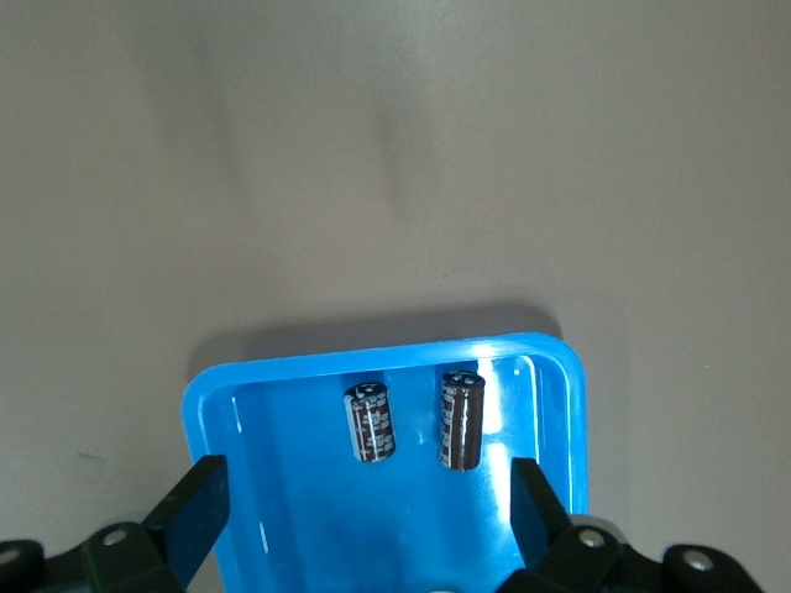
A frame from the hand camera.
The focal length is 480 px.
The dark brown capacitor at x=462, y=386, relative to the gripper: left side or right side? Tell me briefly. Easy: right.
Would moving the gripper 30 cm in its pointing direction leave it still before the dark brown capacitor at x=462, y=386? No
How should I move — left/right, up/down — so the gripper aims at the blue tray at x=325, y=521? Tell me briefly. Go 4.7 cm left and 12.4 cm down.
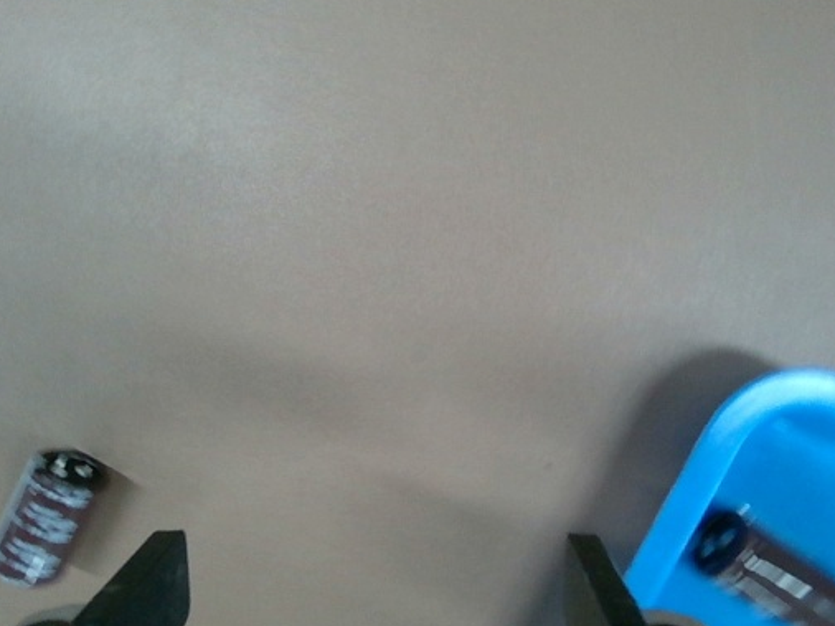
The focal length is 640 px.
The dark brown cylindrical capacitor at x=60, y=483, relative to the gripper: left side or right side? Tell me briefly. Easy: left.
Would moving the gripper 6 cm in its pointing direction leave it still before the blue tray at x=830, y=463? Yes
